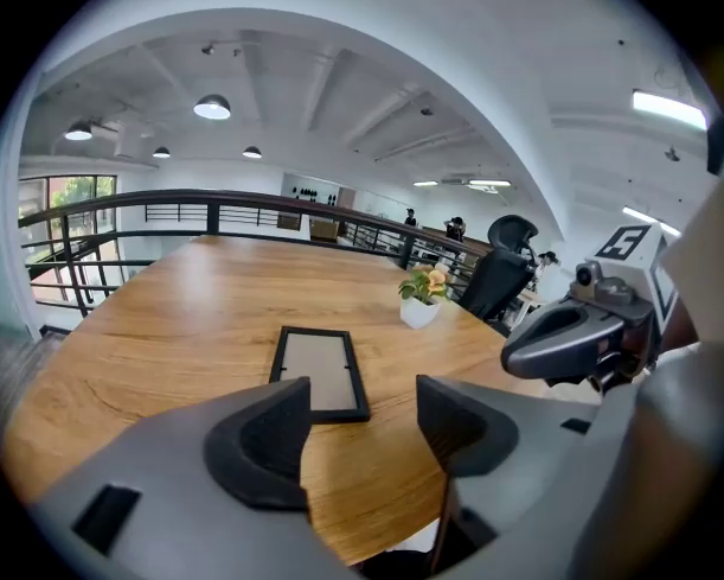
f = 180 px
**Question:** Quick one: depth of the point at (x=293, y=242)? Measure in millimeters. Answer in a sentence.
**Answer:** From where the picture was taken, the point at (x=293, y=242) is about 938 millimetres away.

**Question:** Given the point at (x=199, y=298) and the point at (x=236, y=161), return the one farther from the camera. Answer in a sentence.
**Answer:** Comparing the point at (x=199, y=298) with the point at (x=236, y=161), the object at greater depth is the point at (x=236, y=161).

**Question:** Of the two, the point at (x=480, y=227) and the point at (x=408, y=303), which is closest to the camera? Answer in a sentence.
**Answer:** When the point at (x=480, y=227) and the point at (x=408, y=303) are compared by distance to the camera, the closer is the point at (x=408, y=303).

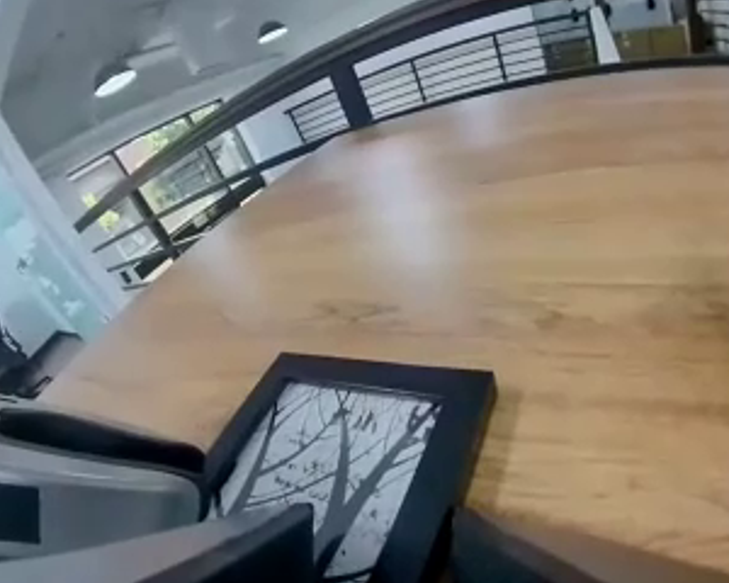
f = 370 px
**Question:** Quick one: depth of the point at (x=475, y=348)? Measure in millimeters. Answer in a sentence.
**Answer:** From where the picture was taken, the point at (x=475, y=348) is about 158 millimetres away.

**Question:** Given the point at (x=618, y=472) and the point at (x=521, y=168), return the one farther from the camera. Answer in a sentence.
**Answer:** Comparing the point at (x=618, y=472) with the point at (x=521, y=168), the object at greater depth is the point at (x=521, y=168).

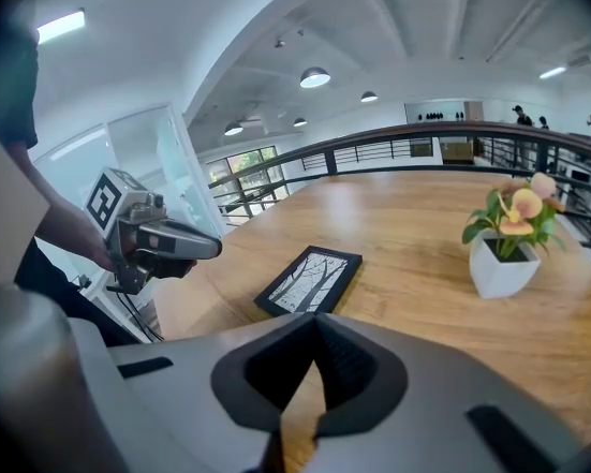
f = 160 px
**Question:** Quick one: depth of the point at (x=373, y=178)? Measure in millimeters. Answer in a sentence.
**Answer:** From where the picture was taken, the point at (x=373, y=178) is about 667 millimetres away.

**Question:** Given the point at (x=385, y=236) and the point at (x=193, y=280), return the one farther from the camera. Answer in a sentence.
**Answer:** Comparing the point at (x=385, y=236) with the point at (x=193, y=280), the object at greater depth is the point at (x=193, y=280).

